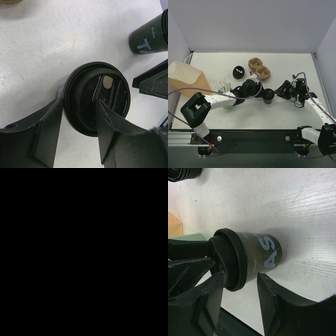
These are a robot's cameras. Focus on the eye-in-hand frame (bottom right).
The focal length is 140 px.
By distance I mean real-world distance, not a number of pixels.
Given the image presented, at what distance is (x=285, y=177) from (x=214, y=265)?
0.168 m

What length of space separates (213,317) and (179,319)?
5.5cm

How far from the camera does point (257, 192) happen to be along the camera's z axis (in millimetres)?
249

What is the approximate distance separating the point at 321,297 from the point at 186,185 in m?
0.487

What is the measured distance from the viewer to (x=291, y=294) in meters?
0.083

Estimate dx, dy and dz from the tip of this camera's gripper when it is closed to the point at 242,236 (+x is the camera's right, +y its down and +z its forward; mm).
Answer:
(3, -38, 25)

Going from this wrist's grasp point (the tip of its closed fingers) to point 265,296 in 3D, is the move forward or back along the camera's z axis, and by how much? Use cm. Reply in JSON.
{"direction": "back", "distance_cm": 4.5}

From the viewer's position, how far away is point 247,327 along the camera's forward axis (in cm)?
37.1

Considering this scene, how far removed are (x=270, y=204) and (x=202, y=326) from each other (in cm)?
21.2

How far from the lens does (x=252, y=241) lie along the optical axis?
18.1 cm

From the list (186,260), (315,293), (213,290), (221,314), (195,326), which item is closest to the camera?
(195,326)

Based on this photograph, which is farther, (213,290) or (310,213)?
(310,213)

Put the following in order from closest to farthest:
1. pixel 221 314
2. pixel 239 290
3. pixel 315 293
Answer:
pixel 315 293, pixel 239 290, pixel 221 314

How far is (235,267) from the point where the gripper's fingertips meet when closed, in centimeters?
1.4

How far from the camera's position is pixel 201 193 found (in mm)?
384

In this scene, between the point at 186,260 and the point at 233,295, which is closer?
the point at 186,260

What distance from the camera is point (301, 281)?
229mm

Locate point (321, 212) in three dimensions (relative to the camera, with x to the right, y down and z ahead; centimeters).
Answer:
(9.1, -5.1, 18.6)

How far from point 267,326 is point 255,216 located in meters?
0.206

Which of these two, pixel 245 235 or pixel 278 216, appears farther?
pixel 278 216

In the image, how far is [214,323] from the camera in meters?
0.102

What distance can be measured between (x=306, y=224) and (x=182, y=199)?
46.0cm

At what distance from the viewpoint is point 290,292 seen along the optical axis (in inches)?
3.55

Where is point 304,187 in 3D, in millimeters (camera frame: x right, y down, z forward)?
(72, -88, 194)

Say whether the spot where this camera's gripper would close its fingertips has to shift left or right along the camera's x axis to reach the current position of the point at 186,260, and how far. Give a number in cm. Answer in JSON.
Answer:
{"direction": "left", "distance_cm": 7.4}

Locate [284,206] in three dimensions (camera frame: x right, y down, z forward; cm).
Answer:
(5.0, -7.1, 22.1)

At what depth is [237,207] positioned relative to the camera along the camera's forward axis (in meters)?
0.293
